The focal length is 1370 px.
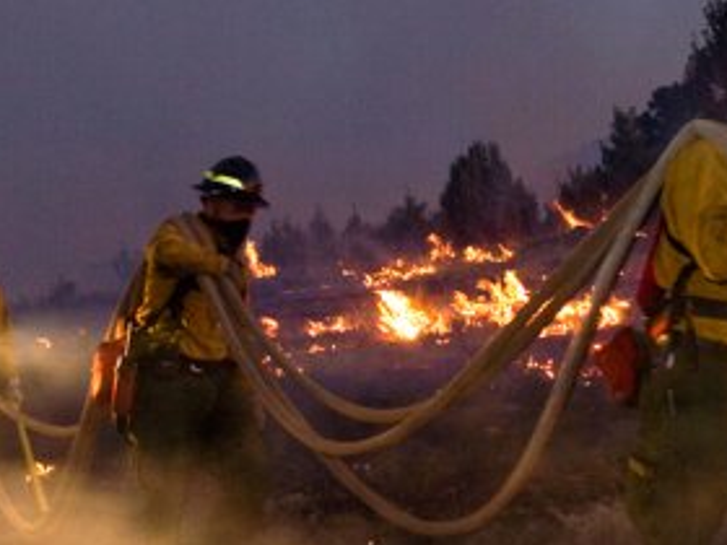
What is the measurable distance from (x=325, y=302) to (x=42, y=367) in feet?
28.6

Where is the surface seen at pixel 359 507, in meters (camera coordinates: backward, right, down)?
(-8.92, -0.03, 1.52)

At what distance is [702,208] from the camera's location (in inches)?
161

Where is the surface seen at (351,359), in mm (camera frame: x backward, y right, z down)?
(-17938, -158, 1131)

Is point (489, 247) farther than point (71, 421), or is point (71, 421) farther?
point (489, 247)

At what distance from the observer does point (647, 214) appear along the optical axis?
4.38 m

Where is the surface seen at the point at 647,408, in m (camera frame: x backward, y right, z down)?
(-4.31, 0.86, 0.42)

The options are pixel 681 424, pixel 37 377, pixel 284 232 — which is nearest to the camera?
pixel 681 424

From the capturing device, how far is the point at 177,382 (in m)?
6.37

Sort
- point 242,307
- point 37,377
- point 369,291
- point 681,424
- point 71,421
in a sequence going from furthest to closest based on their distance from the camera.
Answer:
point 369,291 → point 37,377 → point 71,421 → point 242,307 → point 681,424

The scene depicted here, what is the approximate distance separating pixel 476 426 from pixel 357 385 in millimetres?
4119

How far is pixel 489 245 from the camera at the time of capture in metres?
46.1

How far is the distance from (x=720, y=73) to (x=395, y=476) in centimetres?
2605

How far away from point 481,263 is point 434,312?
356 inches

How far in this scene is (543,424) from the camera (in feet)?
14.3

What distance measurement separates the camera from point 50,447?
14.3 m

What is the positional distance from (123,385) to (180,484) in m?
0.55

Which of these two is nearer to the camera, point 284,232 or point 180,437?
point 180,437

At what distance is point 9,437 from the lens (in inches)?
424

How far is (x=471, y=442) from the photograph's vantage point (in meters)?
9.66

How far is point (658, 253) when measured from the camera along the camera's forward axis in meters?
4.42

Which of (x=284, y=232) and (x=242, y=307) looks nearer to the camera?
(x=242, y=307)

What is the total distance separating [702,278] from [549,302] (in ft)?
1.93
